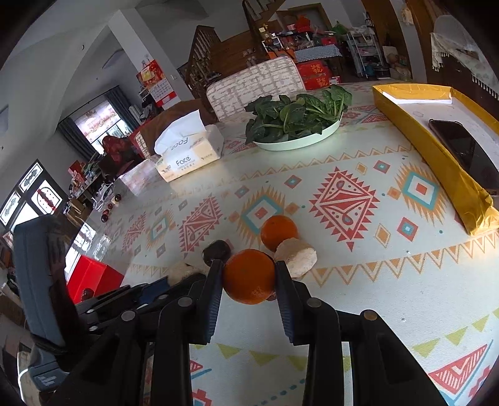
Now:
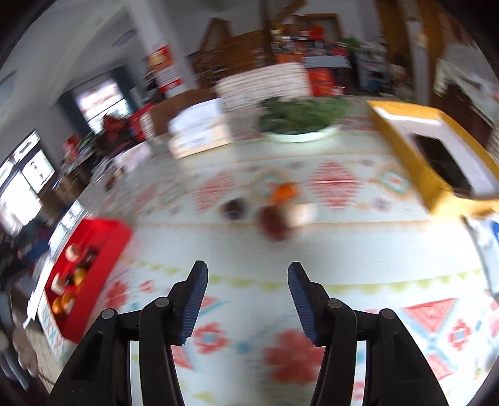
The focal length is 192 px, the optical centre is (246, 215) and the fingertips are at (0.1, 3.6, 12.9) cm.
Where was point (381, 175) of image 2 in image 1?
[402, 184]
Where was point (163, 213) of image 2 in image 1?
[150, 254]
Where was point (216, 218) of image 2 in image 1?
[202, 261]
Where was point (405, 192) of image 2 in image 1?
[435, 205]
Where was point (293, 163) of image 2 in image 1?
[291, 179]
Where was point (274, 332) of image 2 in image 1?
out of view
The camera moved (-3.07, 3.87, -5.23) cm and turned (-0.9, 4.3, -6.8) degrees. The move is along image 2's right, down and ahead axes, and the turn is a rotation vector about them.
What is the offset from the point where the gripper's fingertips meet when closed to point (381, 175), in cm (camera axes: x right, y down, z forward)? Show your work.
Match in image 1: (402, 184)
Lens distortion: too large to triangulate
Depth ≈ 21.6 cm
Right of the camera ≈ 19.0 cm
Down from the camera ≈ -5.6 cm
Offset = (right, down, depth) - fingertips = (19.0, -5.6, 21.6) - (0.1, 3.6, 12.9) = (18.9, -9.2, 8.7) cm
If I closed now, would that point be between the fingertips? no
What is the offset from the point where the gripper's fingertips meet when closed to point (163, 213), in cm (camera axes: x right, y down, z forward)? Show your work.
Match in image 1: (150, 254)
Lens distortion: too large to triangulate
Depth ≈ 30.7 cm
Right of the camera ≈ -14.3 cm
Down from the camera ≈ -0.4 cm
Offset = (right, down, depth) - fingertips = (-14.3, -0.4, 30.7) - (0.1, 3.6, 12.9) = (-14.4, -4.0, 17.8) cm
If I closed now, would that point be between the fingertips? no
